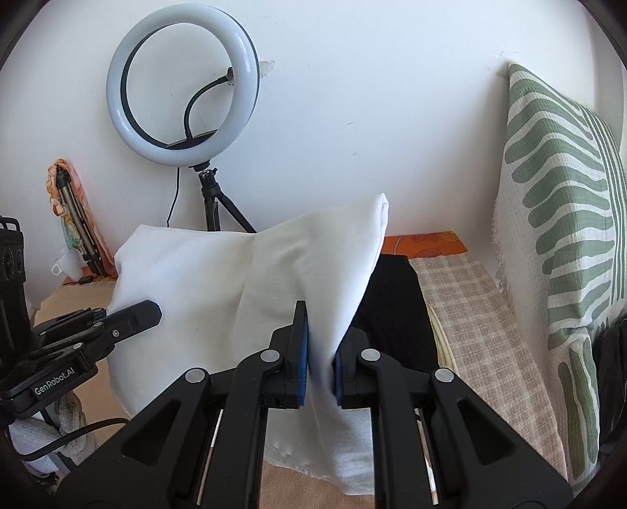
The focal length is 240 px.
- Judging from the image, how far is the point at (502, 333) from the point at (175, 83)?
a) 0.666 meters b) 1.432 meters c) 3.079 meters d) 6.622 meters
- a
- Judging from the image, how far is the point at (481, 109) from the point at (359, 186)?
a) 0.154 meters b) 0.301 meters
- b
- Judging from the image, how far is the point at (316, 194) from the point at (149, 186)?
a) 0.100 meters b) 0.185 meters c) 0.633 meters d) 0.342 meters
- d
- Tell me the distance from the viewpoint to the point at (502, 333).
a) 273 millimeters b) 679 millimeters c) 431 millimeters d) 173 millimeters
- a
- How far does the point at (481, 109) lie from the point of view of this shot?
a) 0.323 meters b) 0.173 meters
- a
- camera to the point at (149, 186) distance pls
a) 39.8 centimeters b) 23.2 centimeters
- a
